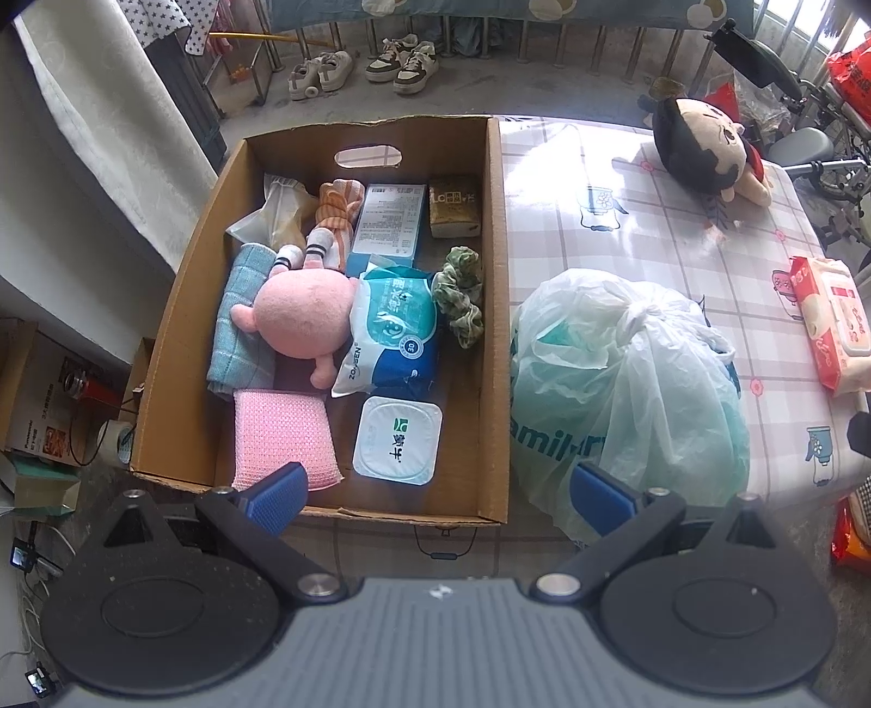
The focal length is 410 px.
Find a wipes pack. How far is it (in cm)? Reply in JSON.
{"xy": [391, 357], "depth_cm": 34.0}
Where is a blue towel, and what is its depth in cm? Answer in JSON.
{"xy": [243, 360], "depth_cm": 33.8}
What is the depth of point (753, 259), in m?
0.411
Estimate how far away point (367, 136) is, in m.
0.389
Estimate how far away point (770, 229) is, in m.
0.427
